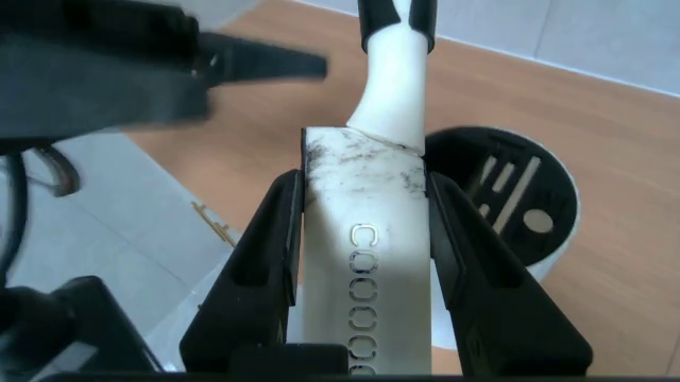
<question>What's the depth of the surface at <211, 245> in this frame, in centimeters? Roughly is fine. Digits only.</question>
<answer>128</answer>
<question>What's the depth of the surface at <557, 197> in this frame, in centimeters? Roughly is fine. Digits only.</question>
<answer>26</answer>
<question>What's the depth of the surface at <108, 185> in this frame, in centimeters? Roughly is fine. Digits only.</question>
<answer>92</answer>
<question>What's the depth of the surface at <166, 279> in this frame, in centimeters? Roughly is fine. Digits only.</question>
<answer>119</answer>
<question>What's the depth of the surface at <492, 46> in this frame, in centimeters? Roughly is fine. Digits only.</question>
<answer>66</answer>
